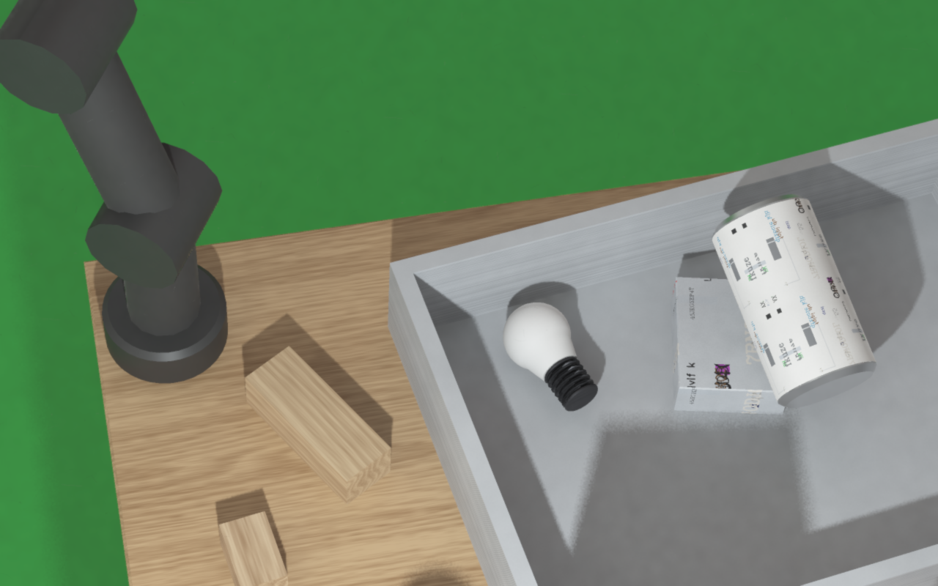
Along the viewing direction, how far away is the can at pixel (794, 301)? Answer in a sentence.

From where the picture was taken, the can at pixel (794, 301) is about 1.5 meters away.

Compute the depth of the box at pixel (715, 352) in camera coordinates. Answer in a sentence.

The range from the camera to the box at pixel (715, 352) is 1.6 meters.

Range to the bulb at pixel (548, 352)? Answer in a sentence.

The bulb at pixel (548, 352) is at a depth of 1.6 meters.

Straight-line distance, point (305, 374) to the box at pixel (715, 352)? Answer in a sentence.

The Euclidean distance from point (305, 374) to the box at pixel (715, 352) measures 0.3 meters.

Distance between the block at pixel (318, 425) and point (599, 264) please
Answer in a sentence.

The distance separating the block at pixel (318, 425) and point (599, 264) is roughly 0.2 meters.

